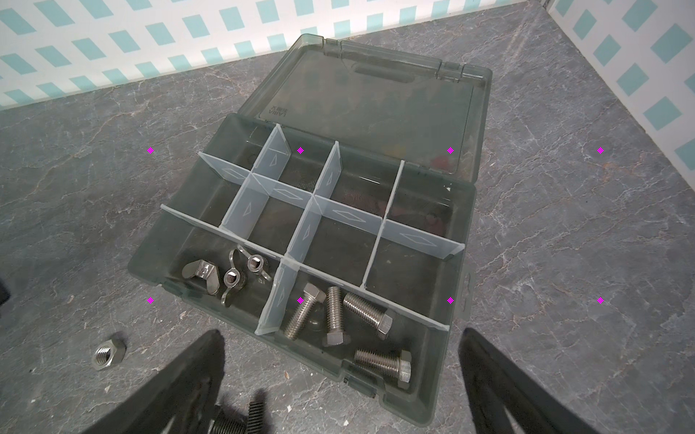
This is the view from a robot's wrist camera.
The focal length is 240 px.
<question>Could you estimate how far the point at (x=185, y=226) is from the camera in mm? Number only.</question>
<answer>282</answer>
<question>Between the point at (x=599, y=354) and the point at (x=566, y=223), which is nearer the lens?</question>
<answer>point at (x=599, y=354)</answer>
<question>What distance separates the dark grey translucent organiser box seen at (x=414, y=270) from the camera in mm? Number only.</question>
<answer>263</answer>
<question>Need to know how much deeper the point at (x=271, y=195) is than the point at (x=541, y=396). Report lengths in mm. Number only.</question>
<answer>237</answer>
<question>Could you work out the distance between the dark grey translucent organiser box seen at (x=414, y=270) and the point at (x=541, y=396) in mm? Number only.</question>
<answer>200</answer>
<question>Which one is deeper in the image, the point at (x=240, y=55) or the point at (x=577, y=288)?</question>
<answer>point at (x=240, y=55)</answer>
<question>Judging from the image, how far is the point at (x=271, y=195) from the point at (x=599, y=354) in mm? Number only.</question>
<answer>360</answer>
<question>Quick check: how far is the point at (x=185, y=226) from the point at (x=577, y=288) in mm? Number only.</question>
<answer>423</answer>
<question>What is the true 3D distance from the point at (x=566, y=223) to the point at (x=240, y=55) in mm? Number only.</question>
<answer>550</answer>
